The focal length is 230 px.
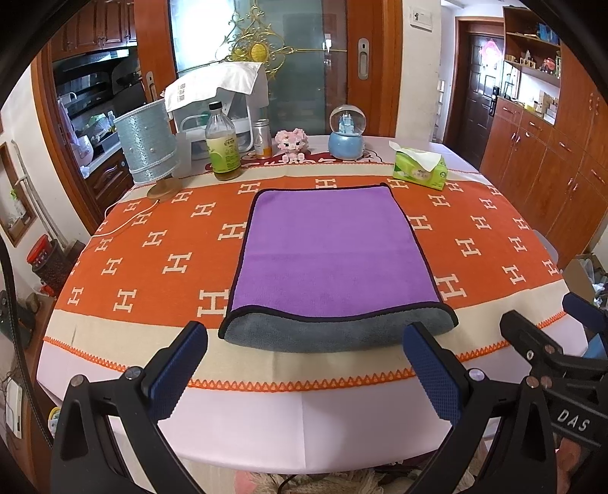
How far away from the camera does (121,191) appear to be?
126.2 centimetres

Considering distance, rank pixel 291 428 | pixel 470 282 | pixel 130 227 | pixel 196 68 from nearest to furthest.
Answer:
pixel 291 428 < pixel 470 282 < pixel 130 227 < pixel 196 68

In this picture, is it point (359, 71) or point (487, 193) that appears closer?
point (487, 193)

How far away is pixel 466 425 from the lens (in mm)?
43

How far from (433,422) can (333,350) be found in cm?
15.3

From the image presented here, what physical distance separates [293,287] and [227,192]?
315mm

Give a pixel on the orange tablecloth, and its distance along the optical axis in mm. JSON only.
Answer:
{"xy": [152, 243], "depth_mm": 399}

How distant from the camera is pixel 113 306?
29.8cm

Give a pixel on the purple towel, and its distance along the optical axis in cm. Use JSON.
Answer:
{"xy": [331, 250], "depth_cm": 36.1}

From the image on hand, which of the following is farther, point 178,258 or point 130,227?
point 130,227

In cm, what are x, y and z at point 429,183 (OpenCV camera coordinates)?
(30.8, -18.0, 48.7)

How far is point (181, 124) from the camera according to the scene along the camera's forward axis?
0.516 metres

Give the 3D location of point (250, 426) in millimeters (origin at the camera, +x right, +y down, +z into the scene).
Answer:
(-56, 180, 198)

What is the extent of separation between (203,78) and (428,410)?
2.801ft

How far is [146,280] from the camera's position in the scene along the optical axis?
336 mm

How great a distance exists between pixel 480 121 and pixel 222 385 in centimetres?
349.3

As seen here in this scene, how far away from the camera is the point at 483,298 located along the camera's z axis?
28.5 cm

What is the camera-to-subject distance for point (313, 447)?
0.595 feet

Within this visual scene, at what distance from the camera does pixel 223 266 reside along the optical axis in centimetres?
35.4
